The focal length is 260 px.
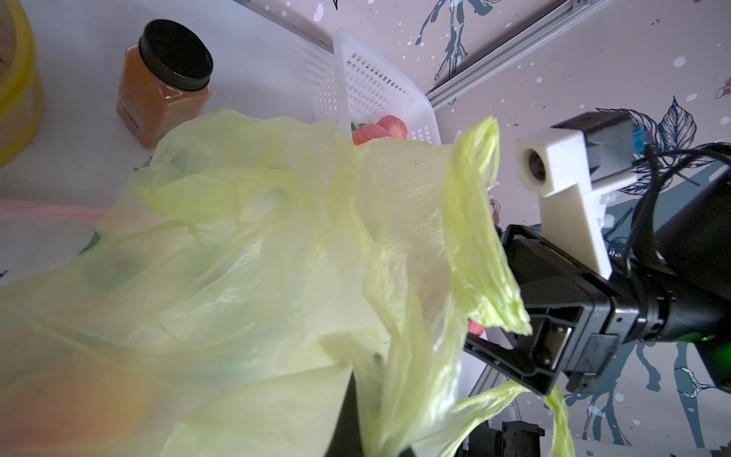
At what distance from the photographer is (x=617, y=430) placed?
0.603m

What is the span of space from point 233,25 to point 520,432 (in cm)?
74.8

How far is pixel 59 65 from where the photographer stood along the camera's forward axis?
213 mm

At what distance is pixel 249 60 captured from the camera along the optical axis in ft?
1.163

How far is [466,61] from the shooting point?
737 mm

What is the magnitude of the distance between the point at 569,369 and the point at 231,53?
1.461 feet

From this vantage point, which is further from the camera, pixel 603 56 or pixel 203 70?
pixel 603 56

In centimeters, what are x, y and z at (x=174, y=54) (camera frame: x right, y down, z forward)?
(-13.4, -11.1, 18.1)

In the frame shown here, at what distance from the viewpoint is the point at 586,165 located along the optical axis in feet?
0.447

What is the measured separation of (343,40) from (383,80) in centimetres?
10.8

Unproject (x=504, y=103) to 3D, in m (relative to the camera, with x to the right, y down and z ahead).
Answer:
(0.386, -0.306, 0.702)

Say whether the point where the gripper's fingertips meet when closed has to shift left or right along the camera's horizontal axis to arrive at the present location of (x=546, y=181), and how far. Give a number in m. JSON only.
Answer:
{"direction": "right", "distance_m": 0.108}

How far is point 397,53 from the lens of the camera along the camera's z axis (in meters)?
0.628

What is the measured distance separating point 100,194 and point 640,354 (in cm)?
95.4

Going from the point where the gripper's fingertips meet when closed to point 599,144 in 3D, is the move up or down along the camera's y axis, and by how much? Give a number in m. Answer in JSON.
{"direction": "up", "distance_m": 0.088}

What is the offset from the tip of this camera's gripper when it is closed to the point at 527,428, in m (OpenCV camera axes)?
(0.284, 0.282, 0.348)

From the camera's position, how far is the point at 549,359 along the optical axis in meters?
0.135

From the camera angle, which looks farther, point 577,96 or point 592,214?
point 577,96

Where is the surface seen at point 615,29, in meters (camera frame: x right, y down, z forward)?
(0.543, -0.391, 0.552)

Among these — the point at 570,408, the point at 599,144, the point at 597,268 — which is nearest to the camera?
the point at 599,144

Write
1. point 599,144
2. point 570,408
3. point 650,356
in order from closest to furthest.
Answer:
point 599,144 → point 650,356 → point 570,408

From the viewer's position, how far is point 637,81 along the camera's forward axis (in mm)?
537

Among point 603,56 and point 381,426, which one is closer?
point 381,426

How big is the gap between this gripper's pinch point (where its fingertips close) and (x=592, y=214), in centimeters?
15.5

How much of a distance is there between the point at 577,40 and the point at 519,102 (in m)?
0.155

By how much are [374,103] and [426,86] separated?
0.401 meters

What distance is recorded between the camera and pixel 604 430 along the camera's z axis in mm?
620
